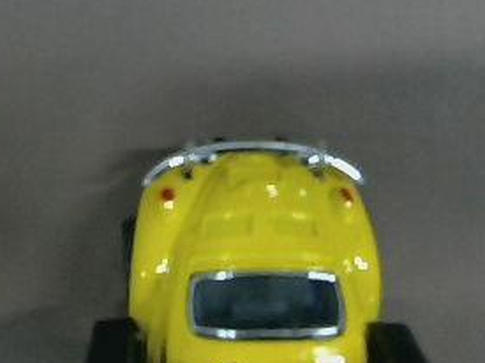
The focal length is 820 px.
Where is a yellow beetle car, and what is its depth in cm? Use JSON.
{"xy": [253, 265], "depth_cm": 13.6}
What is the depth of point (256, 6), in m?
0.16
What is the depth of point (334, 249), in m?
0.14
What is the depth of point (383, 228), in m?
0.17
